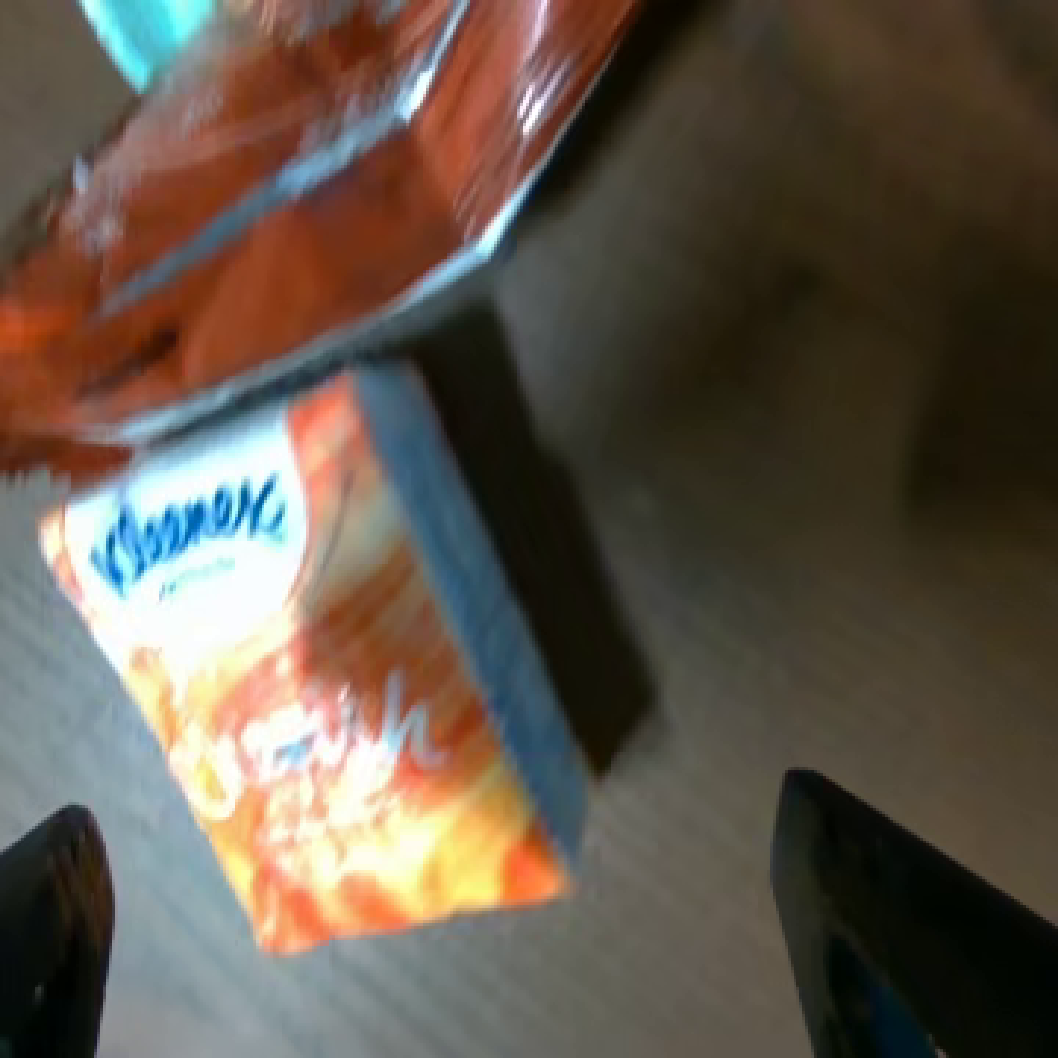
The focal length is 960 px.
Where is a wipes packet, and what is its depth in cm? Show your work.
Position in the image: (277, 568)
Edges: (215, 428), (431, 920)
Apparent span = √((431 − 215)² + (920 − 428)²) = 537 px
Physical span ≈ 7.1 cm
Distance from the camera = focal length × physical span ÷ apparent span = 960 × 7.1 ÷ 537 = 12.7 cm
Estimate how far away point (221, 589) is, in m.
0.119
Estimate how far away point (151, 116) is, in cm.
11.0
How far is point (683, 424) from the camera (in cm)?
13.1
